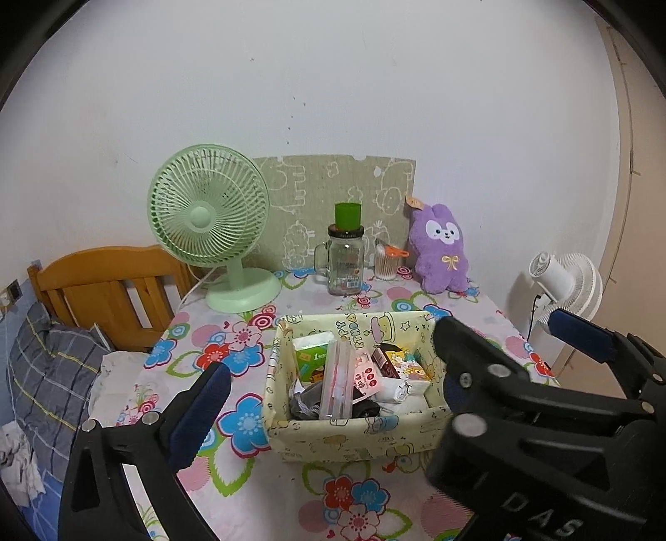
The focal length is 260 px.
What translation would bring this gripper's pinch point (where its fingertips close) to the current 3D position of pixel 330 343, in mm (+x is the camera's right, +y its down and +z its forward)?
(-6, 25, 157)

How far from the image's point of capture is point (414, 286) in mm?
570

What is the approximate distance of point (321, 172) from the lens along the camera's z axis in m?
0.54

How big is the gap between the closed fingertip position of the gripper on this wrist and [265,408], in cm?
11.0

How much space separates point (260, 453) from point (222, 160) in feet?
1.29

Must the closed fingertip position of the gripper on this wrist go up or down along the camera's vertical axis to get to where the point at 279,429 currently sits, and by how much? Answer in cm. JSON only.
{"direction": "down", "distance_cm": 7.6}

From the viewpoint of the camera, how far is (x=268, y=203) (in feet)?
1.25

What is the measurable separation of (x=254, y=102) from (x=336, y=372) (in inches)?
22.09

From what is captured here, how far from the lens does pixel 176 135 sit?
43.9 centimetres

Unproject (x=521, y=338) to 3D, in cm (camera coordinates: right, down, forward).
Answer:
(36.4, 9.4, 40.0)

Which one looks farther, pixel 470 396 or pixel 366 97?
pixel 366 97

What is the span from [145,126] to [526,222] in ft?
3.70

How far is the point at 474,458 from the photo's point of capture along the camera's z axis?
42 mm

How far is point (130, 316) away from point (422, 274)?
88.4 centimetres

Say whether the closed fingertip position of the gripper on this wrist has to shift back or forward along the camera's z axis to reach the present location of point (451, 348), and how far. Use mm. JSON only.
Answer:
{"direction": "back", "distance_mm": 44}

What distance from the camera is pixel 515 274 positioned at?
72.8cm

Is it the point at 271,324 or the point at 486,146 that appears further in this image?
the point at 486,146

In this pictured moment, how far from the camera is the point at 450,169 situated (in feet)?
1.81

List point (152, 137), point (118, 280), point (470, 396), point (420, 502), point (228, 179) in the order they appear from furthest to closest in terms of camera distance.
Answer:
point (118, 280) → point (152, 137) → point (228, 179) → point (420, 502) → point (470, 396)

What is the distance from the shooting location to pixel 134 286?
0.60 meters

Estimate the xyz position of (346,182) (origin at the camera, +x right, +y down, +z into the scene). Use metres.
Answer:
(0.024, -0.250, 0.557)

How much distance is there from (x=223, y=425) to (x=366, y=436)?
188 millimetres

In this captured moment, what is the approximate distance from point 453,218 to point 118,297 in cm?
100.4

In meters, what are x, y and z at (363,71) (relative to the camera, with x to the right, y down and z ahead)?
(0.063, -0.492, 0.416)

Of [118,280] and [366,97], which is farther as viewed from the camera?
[118,280]

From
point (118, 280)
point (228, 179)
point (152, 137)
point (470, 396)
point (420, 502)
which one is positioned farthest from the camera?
point (118, 280)

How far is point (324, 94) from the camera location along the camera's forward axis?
1.453ft
